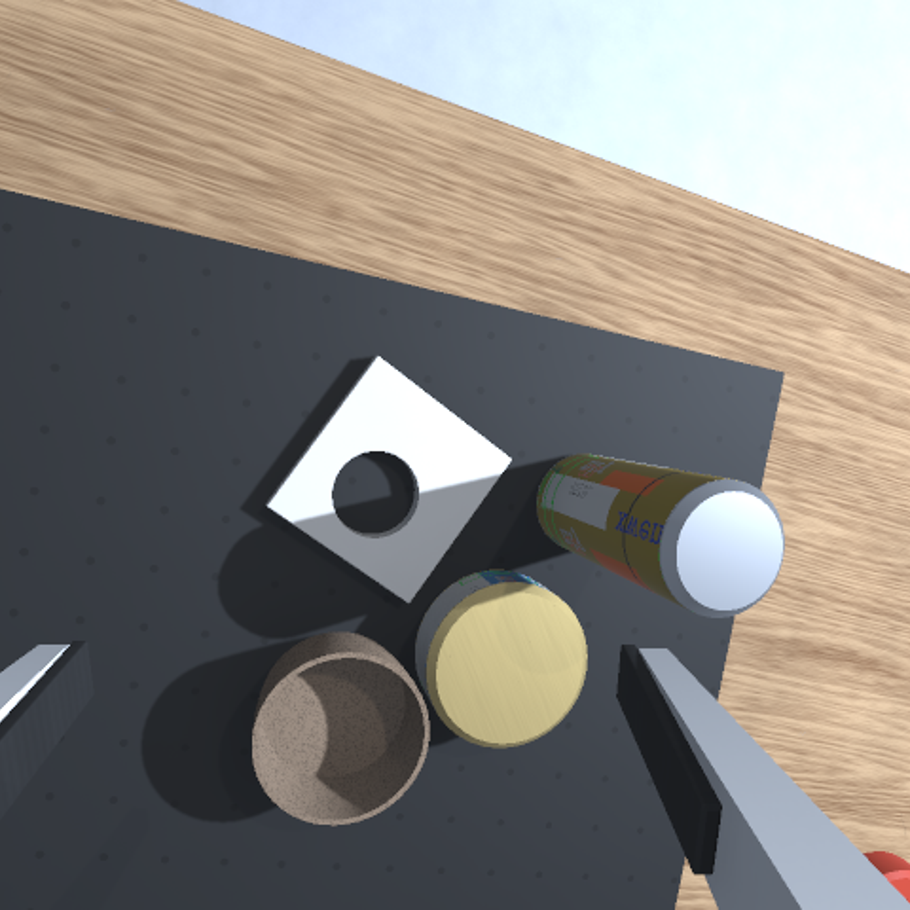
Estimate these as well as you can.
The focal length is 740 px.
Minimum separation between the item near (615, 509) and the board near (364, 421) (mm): 23mm
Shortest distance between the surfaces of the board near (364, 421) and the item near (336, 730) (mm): 26mm
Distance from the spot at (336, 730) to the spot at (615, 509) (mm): 186mm
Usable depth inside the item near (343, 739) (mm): 35mm
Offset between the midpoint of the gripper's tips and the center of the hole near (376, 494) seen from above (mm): 42mm
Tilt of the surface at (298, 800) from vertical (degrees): 3°
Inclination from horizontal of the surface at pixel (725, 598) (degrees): 0°
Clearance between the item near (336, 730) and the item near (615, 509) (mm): 101mm
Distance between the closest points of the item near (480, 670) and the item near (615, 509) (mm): 23mm
